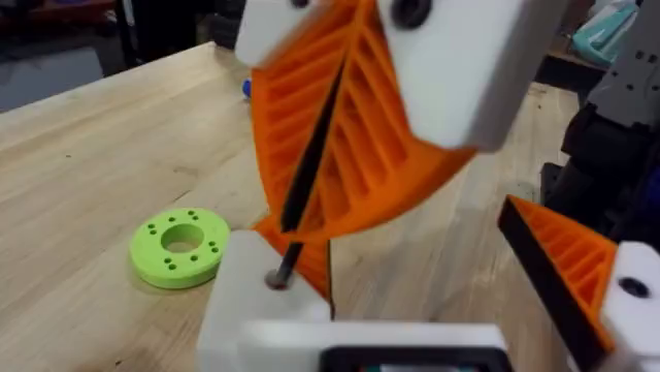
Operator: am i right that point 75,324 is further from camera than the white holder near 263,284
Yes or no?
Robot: yes
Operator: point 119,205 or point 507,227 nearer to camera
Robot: point 507,227
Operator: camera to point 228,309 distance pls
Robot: 96 mm
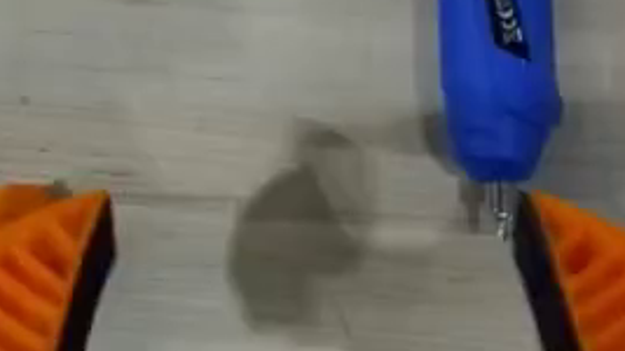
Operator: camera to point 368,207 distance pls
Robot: 386 mm
